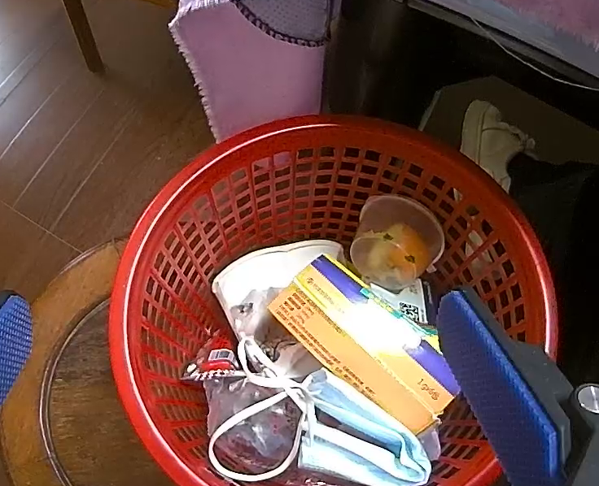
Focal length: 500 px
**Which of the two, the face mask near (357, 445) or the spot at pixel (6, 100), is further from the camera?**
I'd go with the spot at pixel (6, 100).

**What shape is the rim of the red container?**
Round

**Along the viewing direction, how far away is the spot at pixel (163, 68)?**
Depth: 96.7 cm.

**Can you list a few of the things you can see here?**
Basket, face mask, cardboard box, clear cup, shoe

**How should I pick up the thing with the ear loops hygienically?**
By its loops, then wash your hands

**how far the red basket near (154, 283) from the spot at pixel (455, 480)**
Around 16.7 cm, point to point.

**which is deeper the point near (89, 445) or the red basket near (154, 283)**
The point near (89, 445) is more distant.

